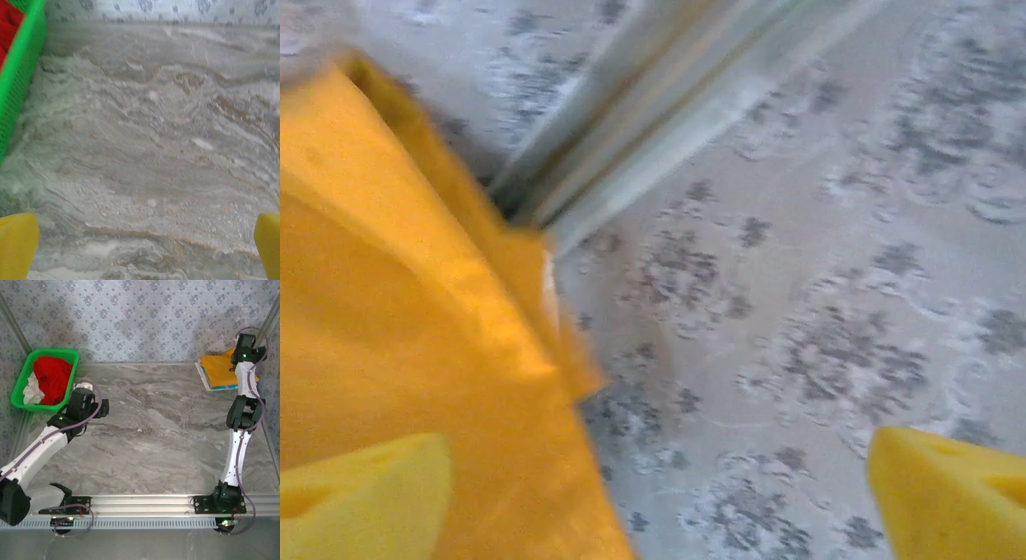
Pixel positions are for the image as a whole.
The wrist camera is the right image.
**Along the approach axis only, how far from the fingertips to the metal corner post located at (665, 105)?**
13.0 cm

